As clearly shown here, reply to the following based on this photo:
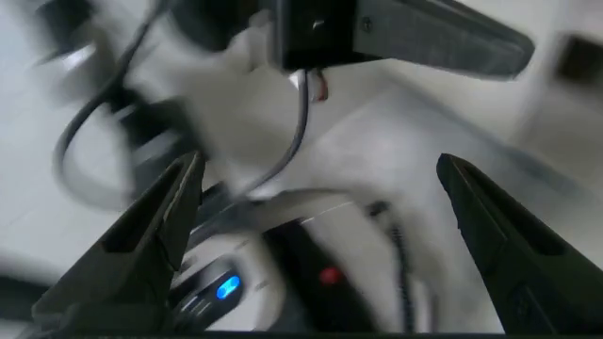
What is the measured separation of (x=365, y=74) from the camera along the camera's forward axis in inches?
34.55

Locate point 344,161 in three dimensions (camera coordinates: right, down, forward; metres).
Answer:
(0.133, -0.022, 0.936)

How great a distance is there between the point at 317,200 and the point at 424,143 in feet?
1.18

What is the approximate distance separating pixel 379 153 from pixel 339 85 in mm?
229

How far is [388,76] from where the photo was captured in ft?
3.03

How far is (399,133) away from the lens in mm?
900

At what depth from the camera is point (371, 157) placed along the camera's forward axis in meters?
0.91

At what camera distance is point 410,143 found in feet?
2.86

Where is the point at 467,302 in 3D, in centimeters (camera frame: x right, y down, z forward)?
(35.1, 28.2, 64.0)

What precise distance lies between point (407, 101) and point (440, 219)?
0.38 m

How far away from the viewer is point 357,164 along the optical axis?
2.998ft

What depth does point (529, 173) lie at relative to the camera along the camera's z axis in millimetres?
687

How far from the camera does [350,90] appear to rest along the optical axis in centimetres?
89.2

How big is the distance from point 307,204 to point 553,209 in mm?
526

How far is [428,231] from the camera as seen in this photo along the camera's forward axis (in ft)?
2.44

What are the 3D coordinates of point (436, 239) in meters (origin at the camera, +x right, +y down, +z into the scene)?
(0.323, 0.168, 0.726)
